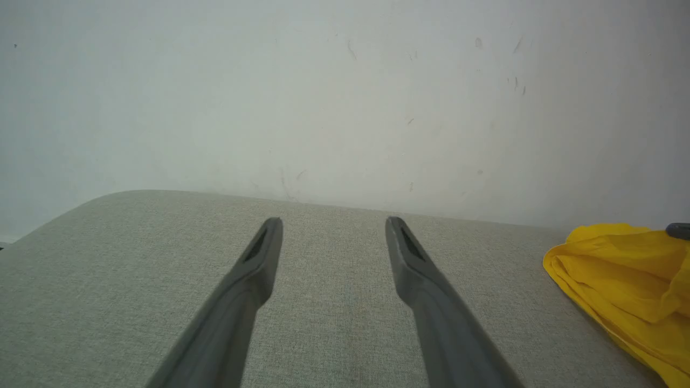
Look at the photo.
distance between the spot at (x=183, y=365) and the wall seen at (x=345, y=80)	0.45 meters
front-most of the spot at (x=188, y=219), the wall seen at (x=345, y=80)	the spot at (x=188, y=219)
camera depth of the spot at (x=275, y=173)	0.54 meters
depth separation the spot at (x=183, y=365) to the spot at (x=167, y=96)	0.43 meters
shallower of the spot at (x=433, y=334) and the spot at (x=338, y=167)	the spot at (x=433, y=334)
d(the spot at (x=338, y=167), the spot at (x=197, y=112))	0.28 meters
